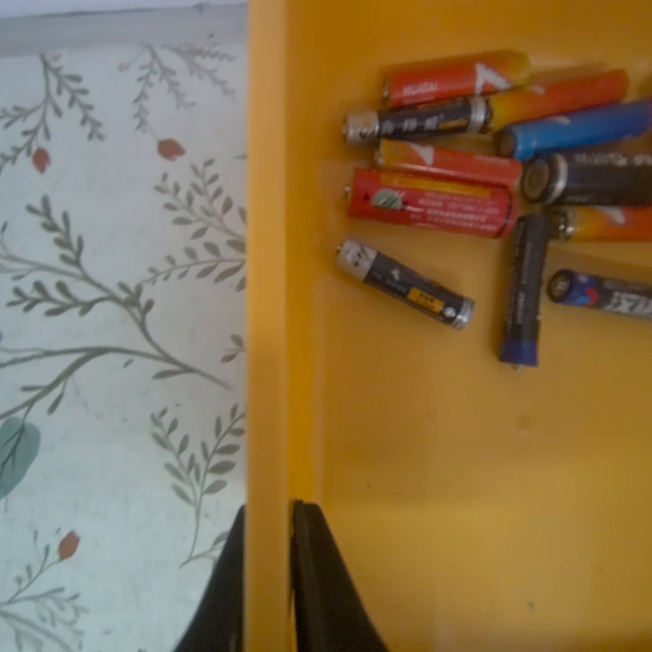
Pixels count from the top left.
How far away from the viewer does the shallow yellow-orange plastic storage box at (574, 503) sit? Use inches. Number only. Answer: 4.4
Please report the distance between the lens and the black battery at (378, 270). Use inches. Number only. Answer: 4.3
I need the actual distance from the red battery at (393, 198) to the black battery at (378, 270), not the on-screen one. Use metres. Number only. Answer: 0.020
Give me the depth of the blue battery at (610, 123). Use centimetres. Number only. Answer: 11.1
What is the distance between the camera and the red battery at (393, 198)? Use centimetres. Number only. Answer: 10.7
